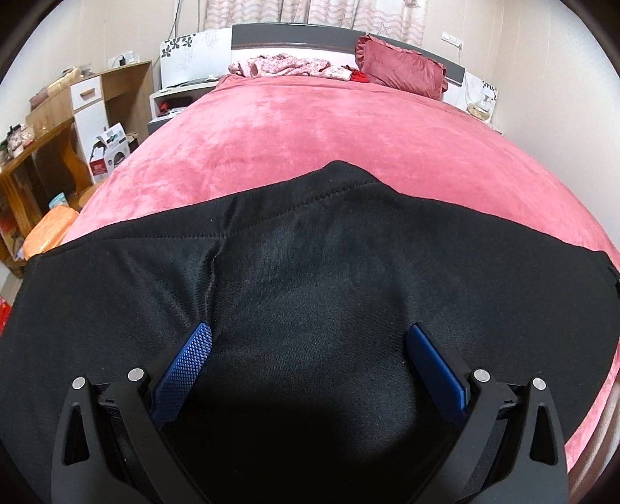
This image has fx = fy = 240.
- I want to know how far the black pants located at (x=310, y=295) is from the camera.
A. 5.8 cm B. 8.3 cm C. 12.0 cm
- C
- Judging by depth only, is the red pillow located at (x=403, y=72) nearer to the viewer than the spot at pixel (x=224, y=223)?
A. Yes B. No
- B
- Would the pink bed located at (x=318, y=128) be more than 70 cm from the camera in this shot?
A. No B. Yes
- A
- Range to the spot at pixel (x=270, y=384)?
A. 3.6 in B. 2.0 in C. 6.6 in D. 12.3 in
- A
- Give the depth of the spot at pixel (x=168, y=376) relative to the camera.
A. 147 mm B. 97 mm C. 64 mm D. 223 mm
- C
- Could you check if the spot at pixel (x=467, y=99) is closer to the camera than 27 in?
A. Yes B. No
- B
